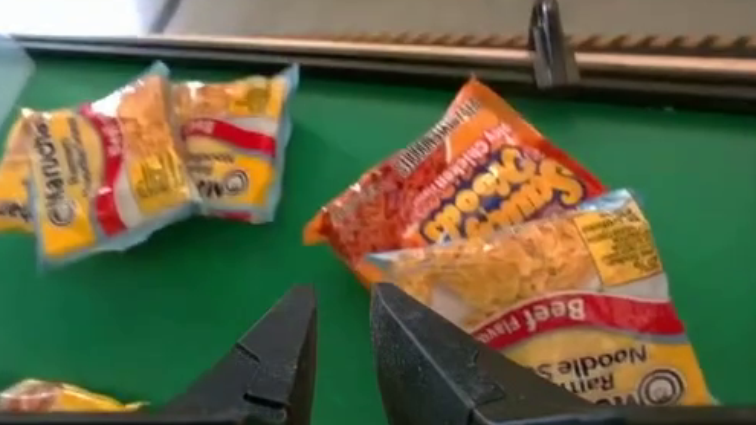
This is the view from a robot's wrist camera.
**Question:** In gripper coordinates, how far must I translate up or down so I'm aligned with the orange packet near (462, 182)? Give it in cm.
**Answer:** 2.2 cm down

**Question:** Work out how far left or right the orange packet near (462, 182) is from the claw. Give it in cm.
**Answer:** 7.9 cm to the right

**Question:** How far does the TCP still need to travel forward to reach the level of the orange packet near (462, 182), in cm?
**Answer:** roughly 18.1 cm

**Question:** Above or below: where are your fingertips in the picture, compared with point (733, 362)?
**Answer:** above

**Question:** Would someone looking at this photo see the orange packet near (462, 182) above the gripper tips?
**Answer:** yes

